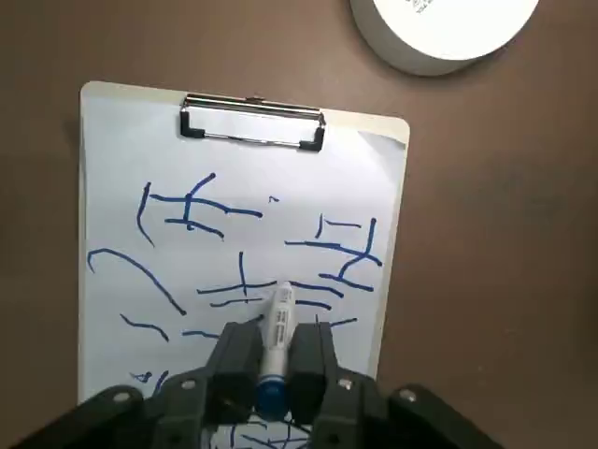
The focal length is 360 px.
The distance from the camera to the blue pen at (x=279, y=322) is 0.16 m.
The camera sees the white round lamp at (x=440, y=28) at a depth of 0.22 m.
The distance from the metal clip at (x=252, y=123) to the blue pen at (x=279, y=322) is 0.14 m.
